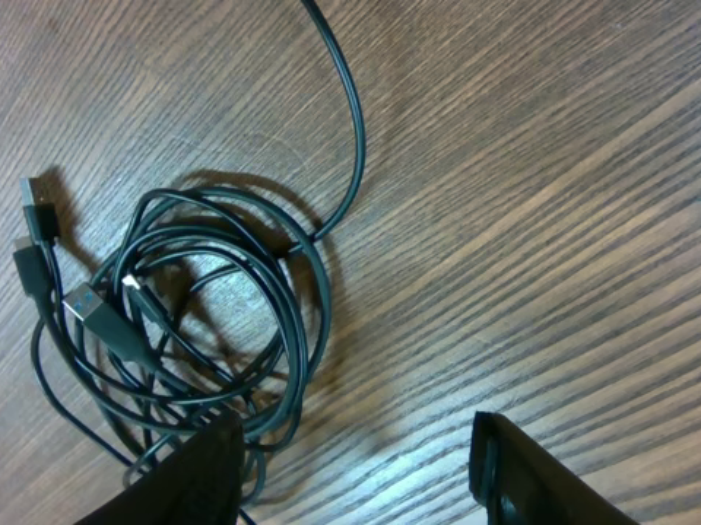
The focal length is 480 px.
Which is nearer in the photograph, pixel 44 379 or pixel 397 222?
pixel 397 222

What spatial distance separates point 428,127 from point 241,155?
7.4 cm

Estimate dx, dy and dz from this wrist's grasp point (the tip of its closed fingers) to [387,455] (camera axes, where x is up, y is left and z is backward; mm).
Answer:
(-53, -14, -120)

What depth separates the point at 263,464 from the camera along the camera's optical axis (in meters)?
0.23

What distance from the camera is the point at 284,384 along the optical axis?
21.8 cm

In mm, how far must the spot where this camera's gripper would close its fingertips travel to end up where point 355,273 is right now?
99

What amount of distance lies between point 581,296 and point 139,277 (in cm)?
18.1

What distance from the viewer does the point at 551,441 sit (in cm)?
18.7

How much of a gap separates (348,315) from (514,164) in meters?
0.09

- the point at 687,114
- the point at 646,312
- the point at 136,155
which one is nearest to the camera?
the point at 687,114

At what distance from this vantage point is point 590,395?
0.18 m

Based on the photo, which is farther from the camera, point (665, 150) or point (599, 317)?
point (599, 317)

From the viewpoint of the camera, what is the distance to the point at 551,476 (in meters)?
0.07

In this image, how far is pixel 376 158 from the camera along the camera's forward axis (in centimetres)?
17.1

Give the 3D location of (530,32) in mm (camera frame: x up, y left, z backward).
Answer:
(71, -56, -144)

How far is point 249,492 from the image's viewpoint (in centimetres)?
24.8

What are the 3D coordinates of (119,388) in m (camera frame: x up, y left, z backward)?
(-0.060, 0.110, -0.228)

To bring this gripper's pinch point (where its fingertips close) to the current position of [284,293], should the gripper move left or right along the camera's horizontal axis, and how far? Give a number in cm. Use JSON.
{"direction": "left", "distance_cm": 2.9}

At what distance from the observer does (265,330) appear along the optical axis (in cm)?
21.1

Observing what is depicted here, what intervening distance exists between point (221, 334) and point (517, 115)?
0.509 feet

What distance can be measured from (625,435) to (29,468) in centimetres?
33.8

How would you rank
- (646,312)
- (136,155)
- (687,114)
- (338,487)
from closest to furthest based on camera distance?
(687,114) < (646,312) < (136,155) < (338,487)

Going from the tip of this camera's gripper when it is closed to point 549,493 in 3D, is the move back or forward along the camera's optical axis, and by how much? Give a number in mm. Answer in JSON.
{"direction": "back", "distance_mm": 33}

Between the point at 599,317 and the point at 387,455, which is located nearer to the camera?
the point at 599,317

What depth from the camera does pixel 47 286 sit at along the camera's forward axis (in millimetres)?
227

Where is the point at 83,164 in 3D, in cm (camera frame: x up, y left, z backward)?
(4.4, 11.8, -21.2)

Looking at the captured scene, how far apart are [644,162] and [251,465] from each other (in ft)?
0.70
